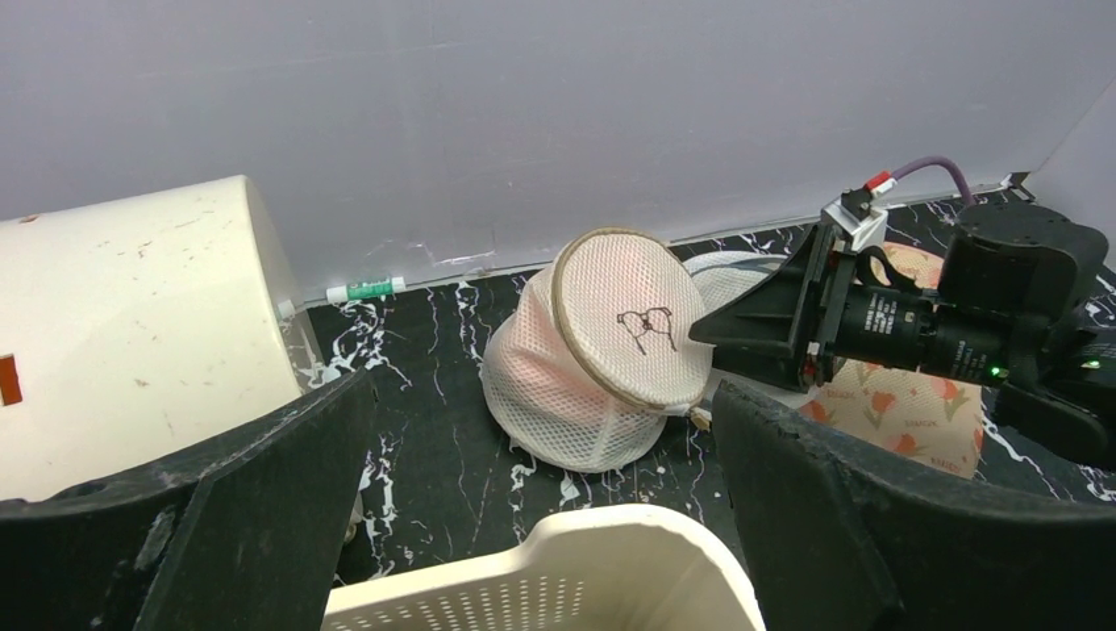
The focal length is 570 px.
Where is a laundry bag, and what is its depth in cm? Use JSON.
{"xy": [594, 368], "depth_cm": 39.9}
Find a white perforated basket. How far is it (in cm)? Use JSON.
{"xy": [613, 568], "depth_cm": 29.2}
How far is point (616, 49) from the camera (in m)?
0.499
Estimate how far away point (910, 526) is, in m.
0.067
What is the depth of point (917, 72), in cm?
59.8
